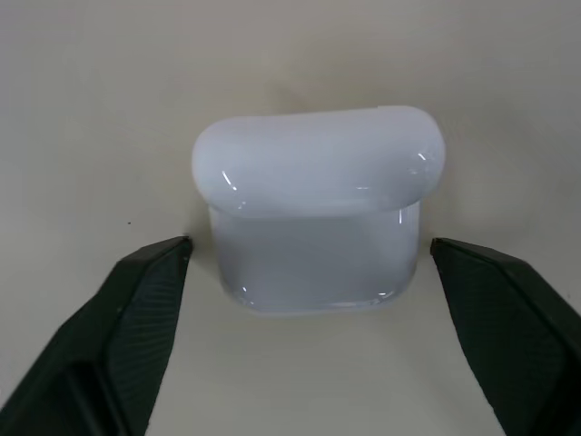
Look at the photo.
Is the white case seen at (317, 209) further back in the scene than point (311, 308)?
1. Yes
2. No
2.
